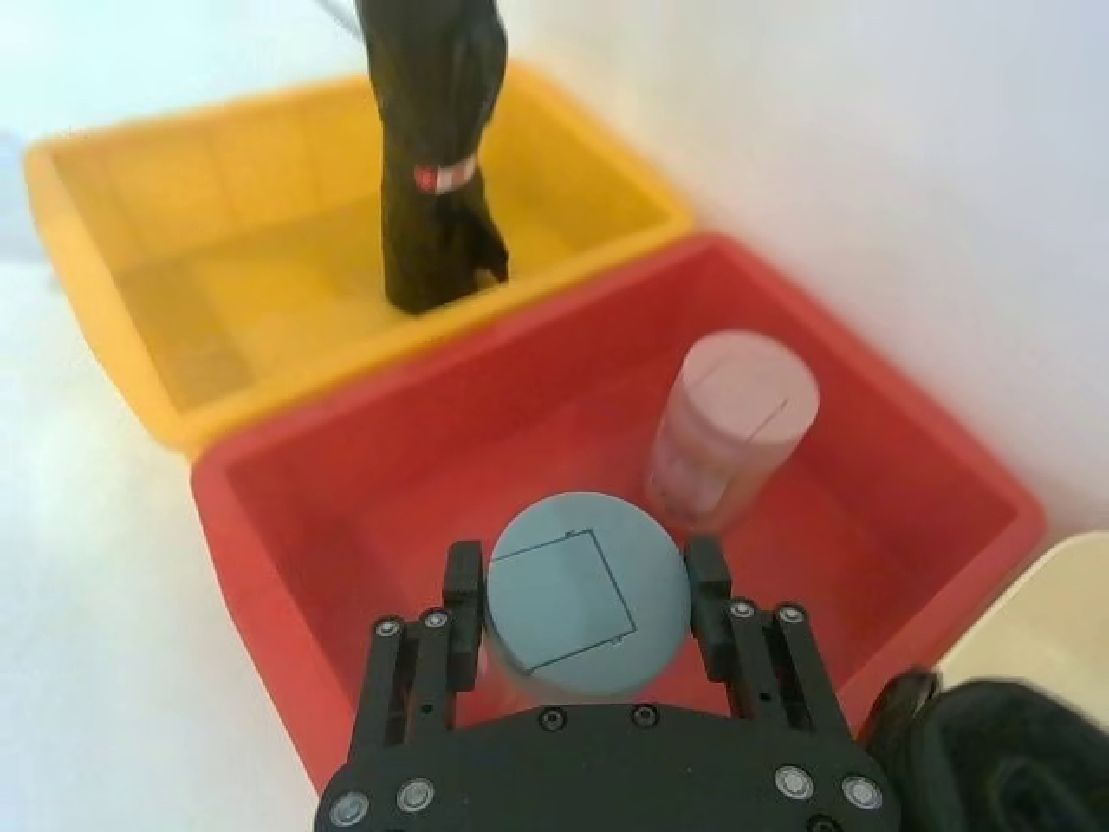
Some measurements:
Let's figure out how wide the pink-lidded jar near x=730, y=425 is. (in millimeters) 45 mm
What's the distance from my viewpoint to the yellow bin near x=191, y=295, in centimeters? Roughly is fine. 33 cm
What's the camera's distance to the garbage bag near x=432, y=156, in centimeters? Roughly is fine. 26 cm
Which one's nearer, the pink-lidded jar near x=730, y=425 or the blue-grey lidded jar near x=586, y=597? the blue-grey lidded jar
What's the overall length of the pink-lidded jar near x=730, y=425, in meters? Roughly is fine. 0.08 m
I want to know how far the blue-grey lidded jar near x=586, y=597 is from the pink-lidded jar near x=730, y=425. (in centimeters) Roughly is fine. 9 cm
